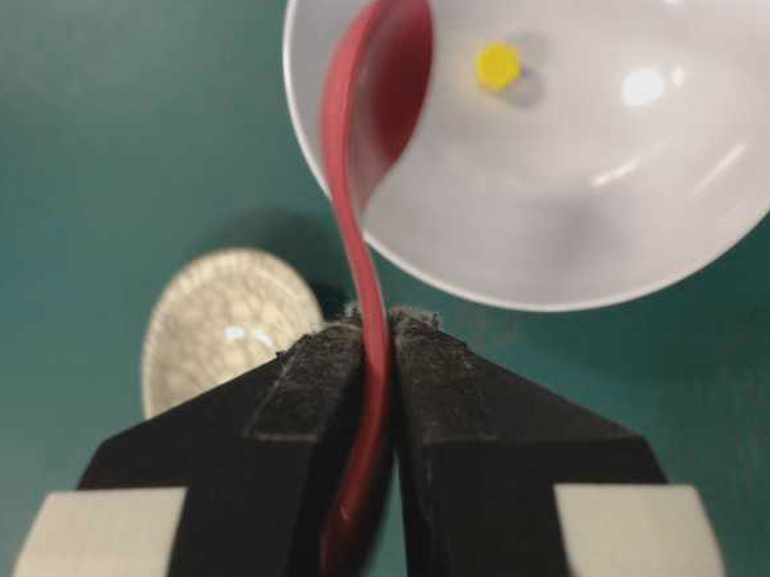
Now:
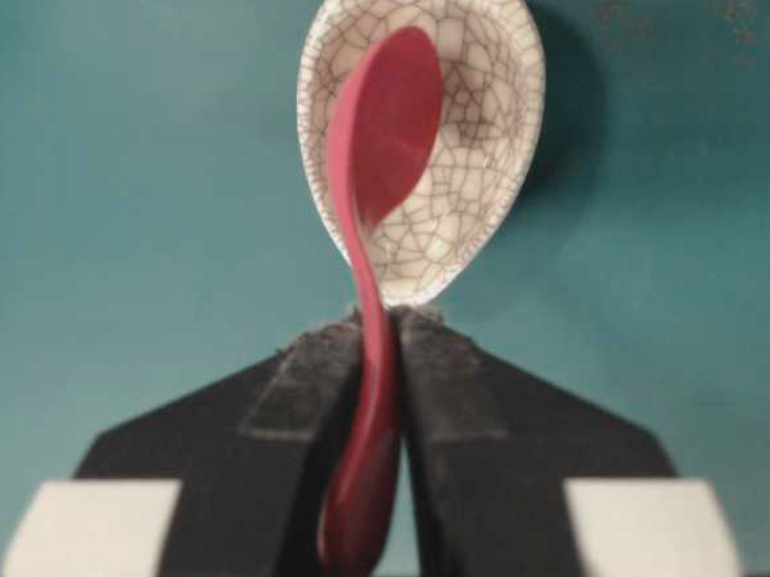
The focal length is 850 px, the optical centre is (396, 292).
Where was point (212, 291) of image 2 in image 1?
[66, 462]
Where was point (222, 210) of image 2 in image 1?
[84, 400]
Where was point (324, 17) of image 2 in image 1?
[176, 290]
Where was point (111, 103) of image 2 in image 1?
[9, 303]
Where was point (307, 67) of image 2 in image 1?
[159, 322]
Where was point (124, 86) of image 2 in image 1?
[21, 292]
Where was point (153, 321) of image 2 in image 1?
[14, 479]
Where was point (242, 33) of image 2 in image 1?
[120, 269]
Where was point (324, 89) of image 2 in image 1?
[171, 337]
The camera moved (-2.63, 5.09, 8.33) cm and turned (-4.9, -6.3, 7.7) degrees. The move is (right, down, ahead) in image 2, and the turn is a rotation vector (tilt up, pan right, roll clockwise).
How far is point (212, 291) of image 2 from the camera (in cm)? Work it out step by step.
In image 1: (66, 462)
Lens distortion: small
Corrected for the turn = (66, 462) rotated by (4.9, 6.3, -7.7) degrees = (193, 418)
Parallax in y = 418 - 291 = 127 px
Pixels from centre = 418 - 292 = 126 px
Depth = (focal length * move down - pixels from centre * move ahead) / parallax = (850 * 5.09 - 126 * 8.33) / 127 = (4326.5 - 1049.58) / 127 = 3276.92 / 127 = 25.8 cm
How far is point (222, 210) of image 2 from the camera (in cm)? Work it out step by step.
In image 1: (84, 400)
Lens distortion: small
Corrected for the turn = (84, 400) rotated by (4.9, 6.3, -7.7) degrees = (200, 358)
Parallax in y = 358 - 210 = 148 px
Pixels from centre = 358 - 292 = 66 px
Depth = (focal length * move down - pixels from centre * move ahead) / parallax = (850 * 5.09 - 66 * 8.33) / 148 = (4326.5 - 549.78) / 148 = 3776.72 / 148 = 25.5 cm
